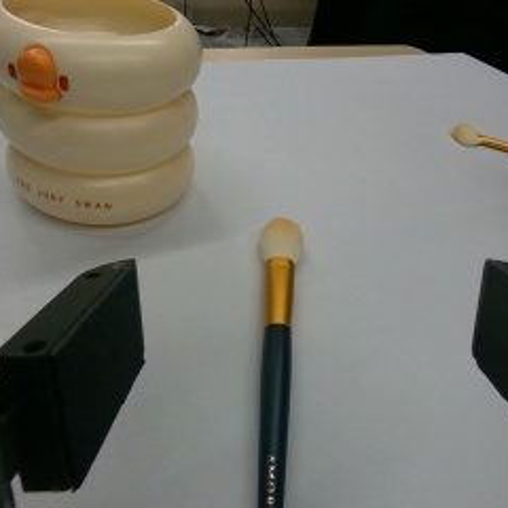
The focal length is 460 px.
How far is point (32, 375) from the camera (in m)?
0.064
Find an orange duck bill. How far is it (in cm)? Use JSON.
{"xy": [41, 70], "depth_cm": 18.5}
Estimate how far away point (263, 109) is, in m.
0.405
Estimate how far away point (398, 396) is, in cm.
20.3
